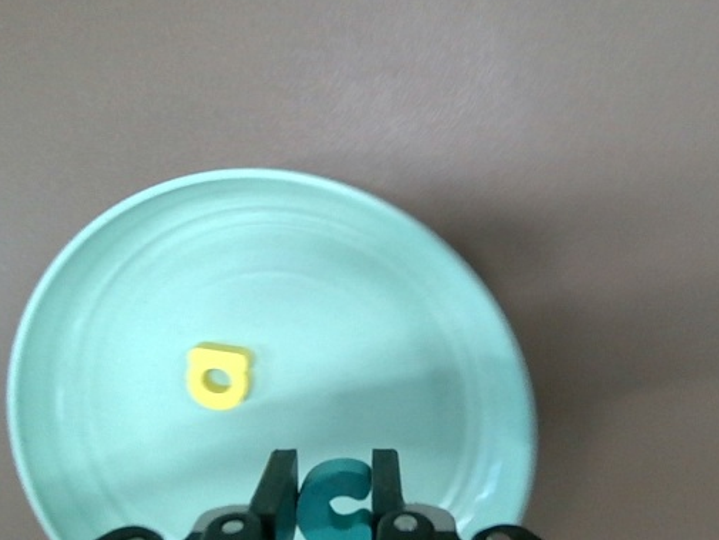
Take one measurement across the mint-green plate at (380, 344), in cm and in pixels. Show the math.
Real size ≈ 18.8 cm
Opposite edges: (10, 366), (515, 348)
Apparent size = √((515 − 10)² + (366 − 348)²) = 505 px
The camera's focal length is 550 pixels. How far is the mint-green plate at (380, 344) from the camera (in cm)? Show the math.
Depth = focal length × real size ÷ apparent size = 550 × 18.8 ÷ 505 = 20.5 cm
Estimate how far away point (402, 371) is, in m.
0.216
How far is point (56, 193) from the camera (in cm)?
22.3
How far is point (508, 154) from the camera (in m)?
0.204
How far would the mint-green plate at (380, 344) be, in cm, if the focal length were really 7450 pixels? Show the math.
Depth = focal length × real size ÷ apparent size = 7450 × 18.8 ÷ 505 = 277.3 cm
